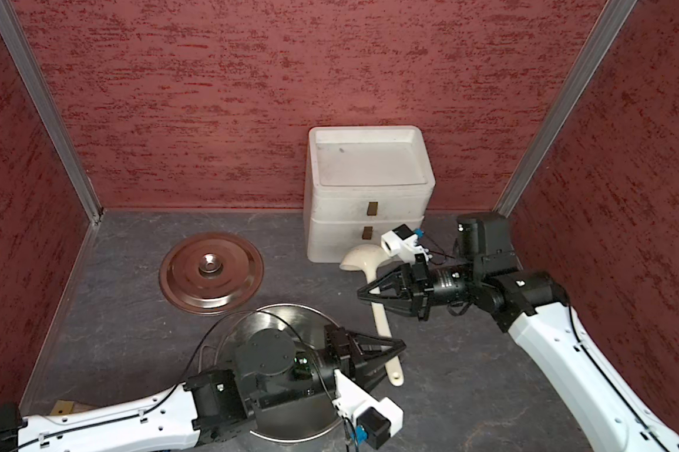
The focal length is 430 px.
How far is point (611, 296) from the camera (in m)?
0.861
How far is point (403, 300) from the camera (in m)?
0.606
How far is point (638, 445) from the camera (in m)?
0.405
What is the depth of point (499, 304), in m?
0.531
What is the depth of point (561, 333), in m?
0.484
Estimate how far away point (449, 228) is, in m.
1.202
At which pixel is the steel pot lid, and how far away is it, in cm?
(205, 273), 108.0 cm
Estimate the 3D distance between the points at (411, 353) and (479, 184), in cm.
54.7
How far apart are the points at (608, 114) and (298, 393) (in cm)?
87.4
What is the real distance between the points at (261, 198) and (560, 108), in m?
0.769
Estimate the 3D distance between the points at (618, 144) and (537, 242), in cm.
32.0
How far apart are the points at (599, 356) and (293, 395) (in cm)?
34.5
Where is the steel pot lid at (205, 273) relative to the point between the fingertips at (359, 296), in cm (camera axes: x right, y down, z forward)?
-30.8, -1.2, 43.3
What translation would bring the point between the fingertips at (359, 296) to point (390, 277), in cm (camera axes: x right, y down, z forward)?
4.5, -3.0, -1.1
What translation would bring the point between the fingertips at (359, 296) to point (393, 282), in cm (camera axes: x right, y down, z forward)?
5.5, -2.2, 0.9
